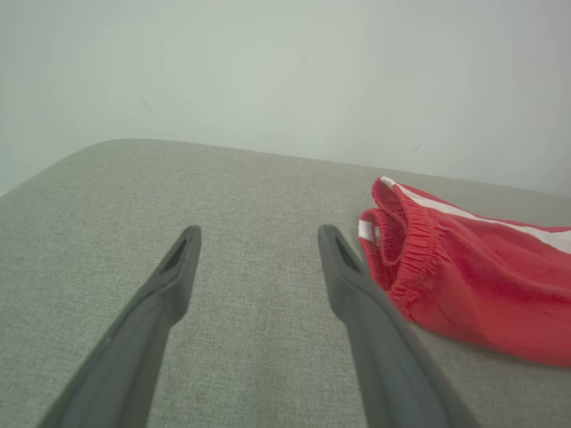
**What's nearer the camera in this picture, point (105, 226) or point (67, 175)?**
Point (105, 226)

**Depth of the red shorts at (500, 297) from the viewer? Roughly is fine.**
22 cm

**Point (552, 93) is further than point (379, 301) by how much? Roughly is fine.**
51 cm

**What's the distance from my viewpoint to point (339, 384)? Roughly is fine.**
18 cm

**does point (275, 148) sit closer to the lens than point (47, 333) does
Answer yes or no.**
No

